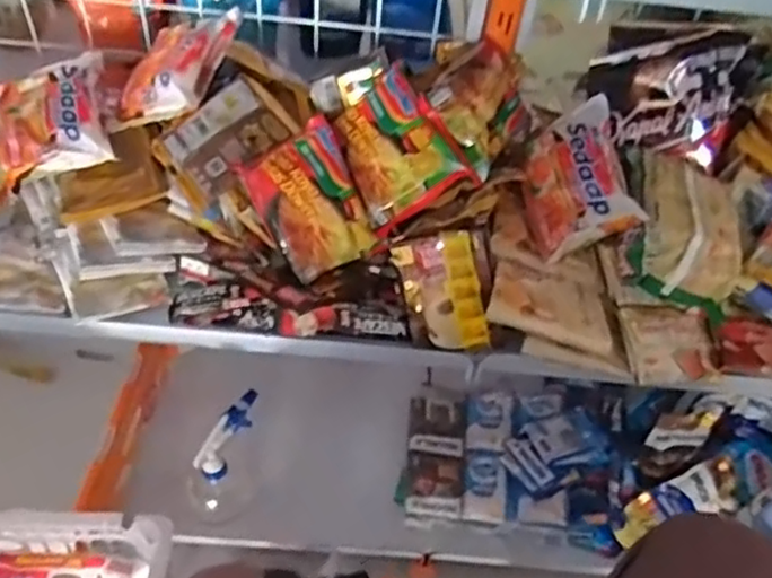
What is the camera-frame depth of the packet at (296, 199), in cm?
69.2
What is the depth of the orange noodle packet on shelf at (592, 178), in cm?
73.4
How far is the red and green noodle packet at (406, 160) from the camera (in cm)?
71.2
